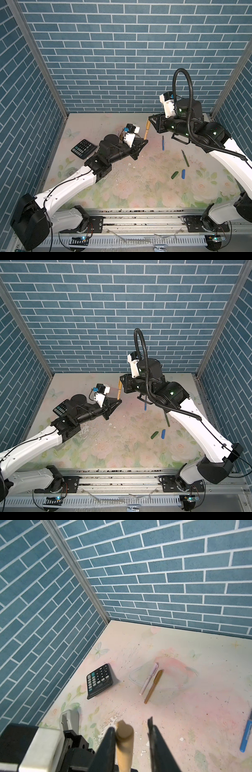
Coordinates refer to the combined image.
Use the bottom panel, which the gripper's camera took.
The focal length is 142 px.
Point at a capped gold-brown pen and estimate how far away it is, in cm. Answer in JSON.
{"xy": [153, 687], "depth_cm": 54.6}
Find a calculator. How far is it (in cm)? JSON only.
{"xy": [99, 680], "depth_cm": 63.1}
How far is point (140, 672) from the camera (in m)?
0.610
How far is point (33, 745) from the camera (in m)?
0.106
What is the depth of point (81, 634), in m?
0.802
